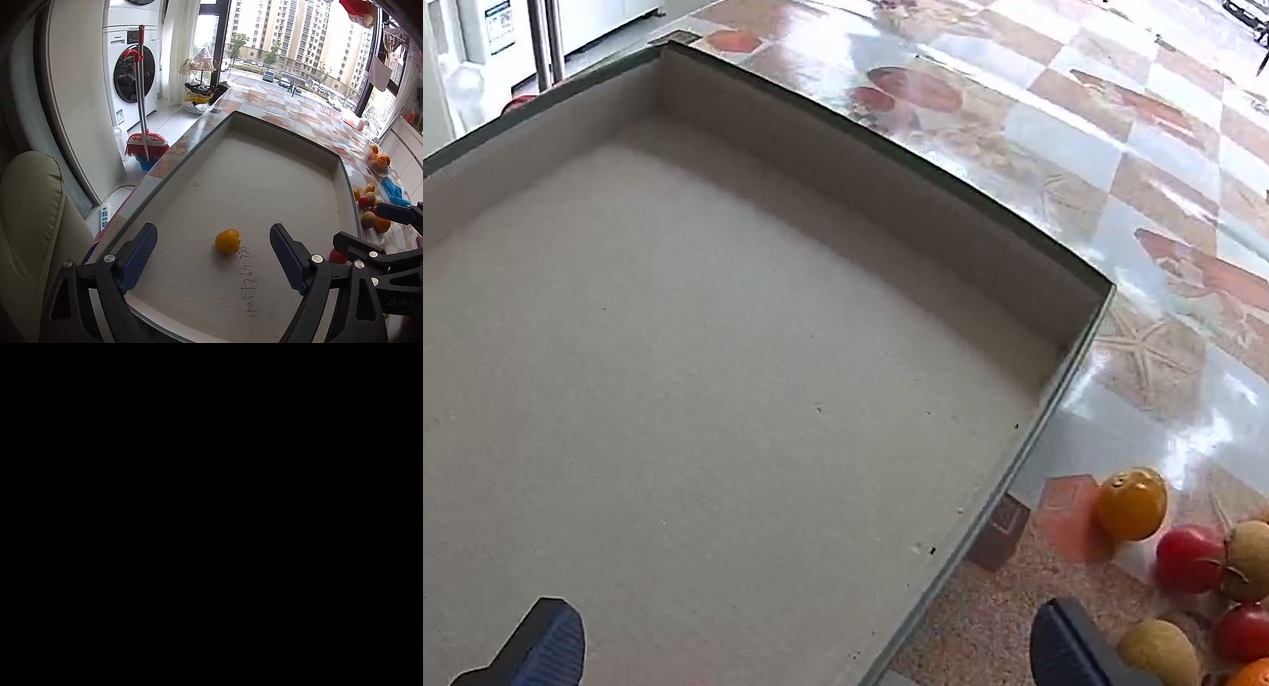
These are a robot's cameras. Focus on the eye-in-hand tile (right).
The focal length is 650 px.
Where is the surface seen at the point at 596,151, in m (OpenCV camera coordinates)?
(-0.101, -0.082, 0.246)

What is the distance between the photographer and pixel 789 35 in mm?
348

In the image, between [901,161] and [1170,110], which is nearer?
[901,161]

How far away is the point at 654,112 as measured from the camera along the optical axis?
0.879 ft

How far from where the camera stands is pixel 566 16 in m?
1.197

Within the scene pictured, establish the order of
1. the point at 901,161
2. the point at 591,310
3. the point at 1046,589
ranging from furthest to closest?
the point at 901,161
the point at 591,310
the point at 1046,589

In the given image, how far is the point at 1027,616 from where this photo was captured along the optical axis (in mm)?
165

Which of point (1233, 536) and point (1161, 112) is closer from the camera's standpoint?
point (1233, 536)

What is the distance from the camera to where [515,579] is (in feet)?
0.462

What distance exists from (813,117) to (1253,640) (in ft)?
0.790

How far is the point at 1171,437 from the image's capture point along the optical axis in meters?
0.216

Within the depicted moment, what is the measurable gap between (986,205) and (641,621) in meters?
0.173

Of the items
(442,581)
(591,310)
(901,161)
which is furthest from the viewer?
(901,161)

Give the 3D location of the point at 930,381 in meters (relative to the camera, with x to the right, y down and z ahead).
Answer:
(0.027, 0.012, 0.206)

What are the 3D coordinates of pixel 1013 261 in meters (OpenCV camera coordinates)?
(0.059, -0.030, 0.223)

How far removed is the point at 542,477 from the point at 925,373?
4.78 inches

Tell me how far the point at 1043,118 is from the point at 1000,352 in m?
0.186

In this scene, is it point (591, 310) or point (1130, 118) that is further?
point (1130, 118)

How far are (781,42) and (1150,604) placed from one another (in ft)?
1.079

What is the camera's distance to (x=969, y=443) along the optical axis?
19.5cm

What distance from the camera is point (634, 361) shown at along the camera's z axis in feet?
0.618

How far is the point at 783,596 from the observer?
154 mm

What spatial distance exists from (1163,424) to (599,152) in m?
0.246
